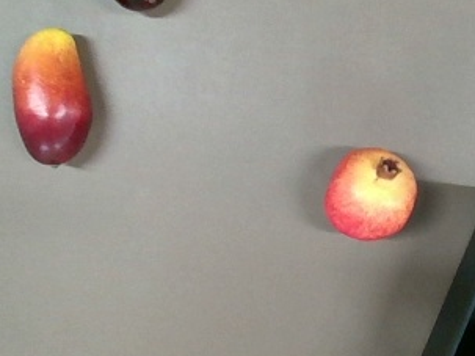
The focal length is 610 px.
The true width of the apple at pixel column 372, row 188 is 0.072 m.
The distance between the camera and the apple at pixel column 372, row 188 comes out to 0.489 m.
